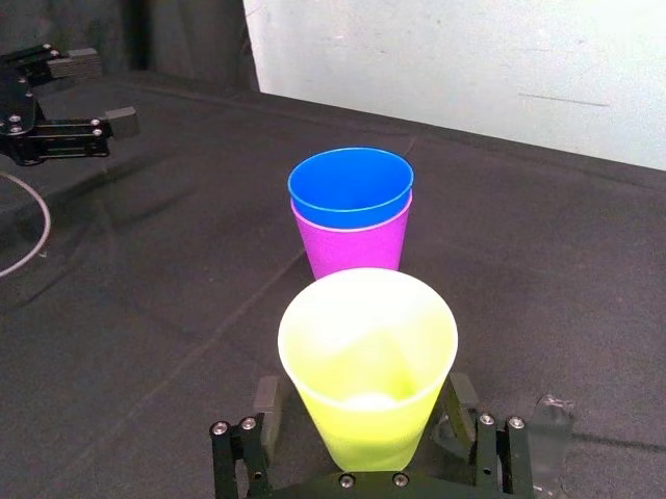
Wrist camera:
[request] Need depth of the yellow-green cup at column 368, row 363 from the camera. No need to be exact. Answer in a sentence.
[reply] The yellow-green cup at column 368, row 363 is at a depth of 0.19 m.
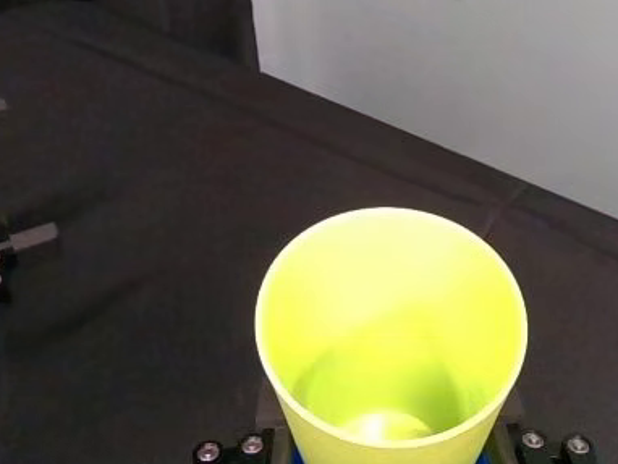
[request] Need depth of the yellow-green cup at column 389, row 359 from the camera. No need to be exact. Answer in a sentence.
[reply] The yellow-green cup at column 389, row 359 is at a depth of 0.18 m.
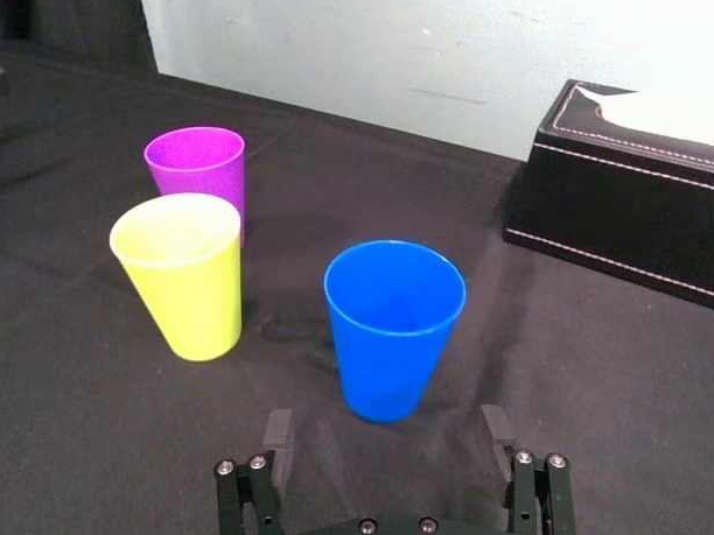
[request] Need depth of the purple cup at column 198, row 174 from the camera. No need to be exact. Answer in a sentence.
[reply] The purple cup at column 198, row 174 is at a depth of 0.28 m.
